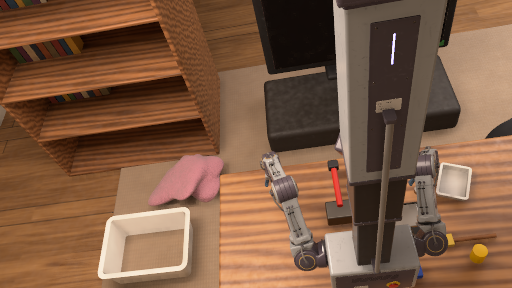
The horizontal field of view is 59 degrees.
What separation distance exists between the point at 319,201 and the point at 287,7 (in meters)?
1.102

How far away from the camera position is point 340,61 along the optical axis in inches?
33.17

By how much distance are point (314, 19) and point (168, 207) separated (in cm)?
158.9

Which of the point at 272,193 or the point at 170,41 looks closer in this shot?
the point at 272,193

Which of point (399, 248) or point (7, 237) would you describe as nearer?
point (399, 248)

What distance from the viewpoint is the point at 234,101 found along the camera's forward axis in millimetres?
3627

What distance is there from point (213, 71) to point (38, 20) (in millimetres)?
1350

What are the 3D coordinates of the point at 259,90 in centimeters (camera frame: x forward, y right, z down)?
(364.9, 2.8, -43.1)

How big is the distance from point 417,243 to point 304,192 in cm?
72.3

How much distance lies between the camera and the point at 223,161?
329.6 centimetres

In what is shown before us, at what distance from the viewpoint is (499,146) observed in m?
2.159

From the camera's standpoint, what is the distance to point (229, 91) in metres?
3.703

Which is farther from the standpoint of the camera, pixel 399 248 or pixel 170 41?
pixel 170 41

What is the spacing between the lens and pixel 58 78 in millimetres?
2847

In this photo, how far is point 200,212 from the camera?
121.20 inches

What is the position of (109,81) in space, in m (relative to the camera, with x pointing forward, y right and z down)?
(2.742, -0.886, -0.378)

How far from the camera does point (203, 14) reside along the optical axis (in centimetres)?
441.1

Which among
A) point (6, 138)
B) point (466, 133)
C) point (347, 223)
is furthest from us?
point (6, 138)

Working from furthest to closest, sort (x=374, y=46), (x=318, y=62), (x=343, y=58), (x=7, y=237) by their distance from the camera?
(x=7, y=237), (x=318, y=62), (x=343, y=58), (x=374, y=46)

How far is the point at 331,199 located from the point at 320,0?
1106 millimetres

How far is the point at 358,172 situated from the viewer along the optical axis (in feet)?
3.332

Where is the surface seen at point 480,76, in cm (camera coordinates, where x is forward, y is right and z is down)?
(333.1, 164.9, -49.6)

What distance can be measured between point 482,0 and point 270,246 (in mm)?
3053
